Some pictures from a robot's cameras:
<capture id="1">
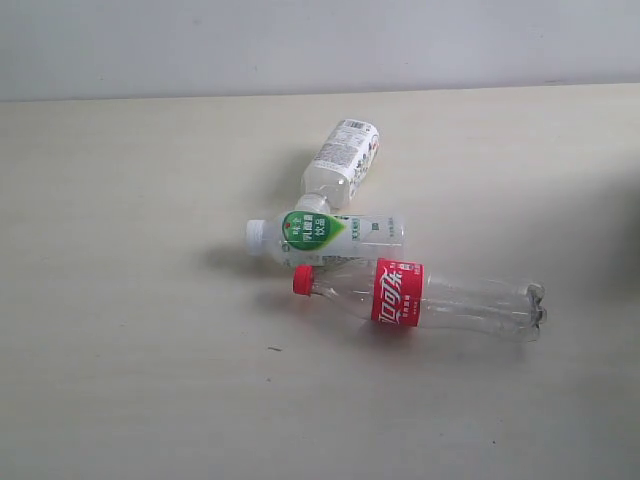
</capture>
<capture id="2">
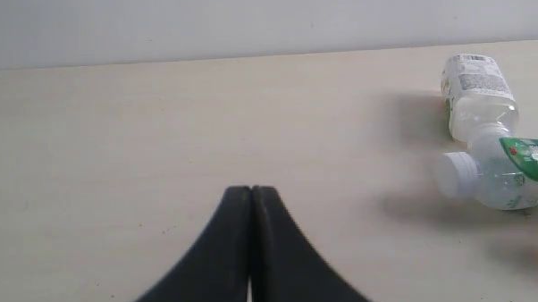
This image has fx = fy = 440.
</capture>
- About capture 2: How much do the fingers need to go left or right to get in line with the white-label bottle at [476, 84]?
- right 246 mm
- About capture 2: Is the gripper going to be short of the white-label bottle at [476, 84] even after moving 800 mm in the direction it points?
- no
